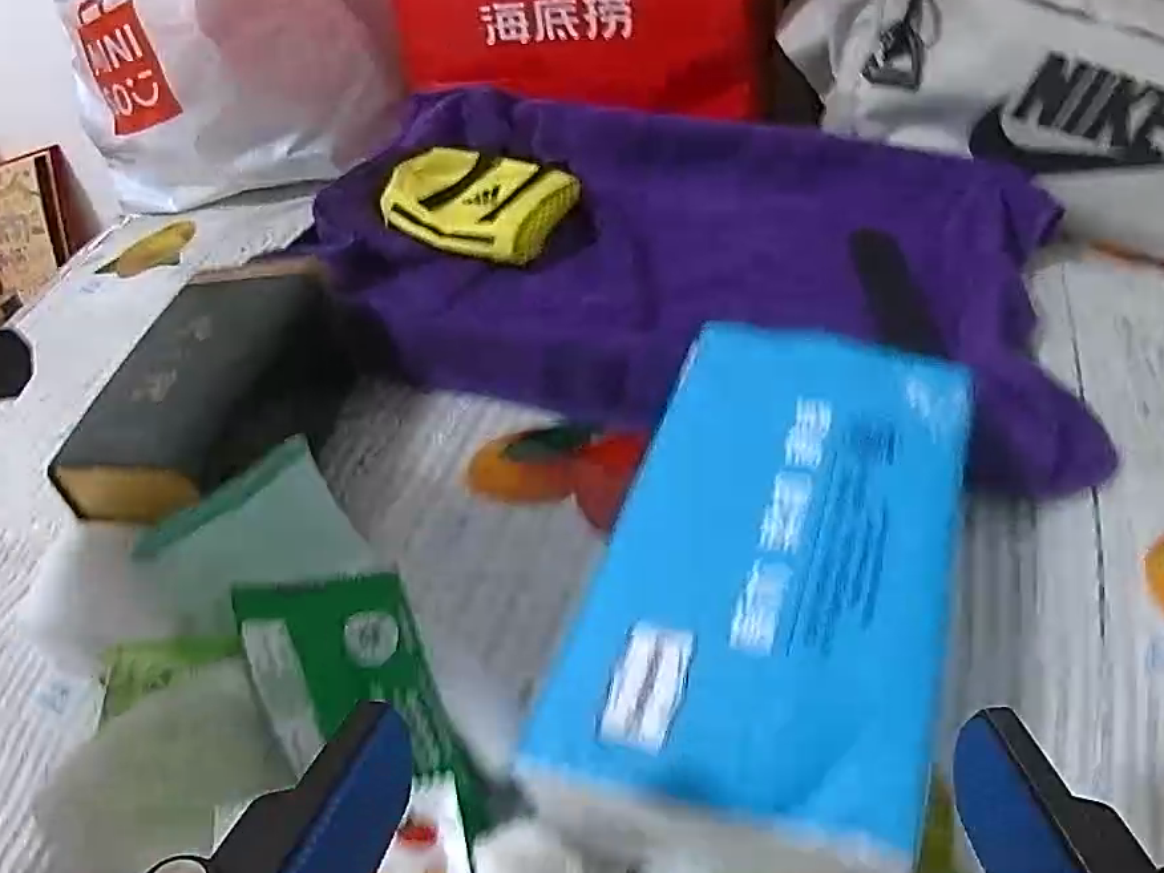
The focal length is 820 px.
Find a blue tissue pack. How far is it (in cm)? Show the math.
Position in the image: (760, 591)
Edges: (592, 575), (949, 646)
Apparent span = sqrt((949 - 592)^2 + (646 - 575)^2) = 364 px
True span: about 8.5 cm
Depth = focal length * true span / apparent span = 820 * 8.5 / 364 = 19.1 cm
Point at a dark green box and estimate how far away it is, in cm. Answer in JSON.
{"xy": [202, 404], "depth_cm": 24.1}
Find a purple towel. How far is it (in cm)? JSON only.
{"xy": [706, 286], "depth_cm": 36.4}
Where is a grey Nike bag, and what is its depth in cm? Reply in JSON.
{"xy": [1091, 84], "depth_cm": 33.9}
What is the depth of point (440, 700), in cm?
21.7
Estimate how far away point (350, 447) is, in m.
0.314
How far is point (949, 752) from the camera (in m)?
0.215
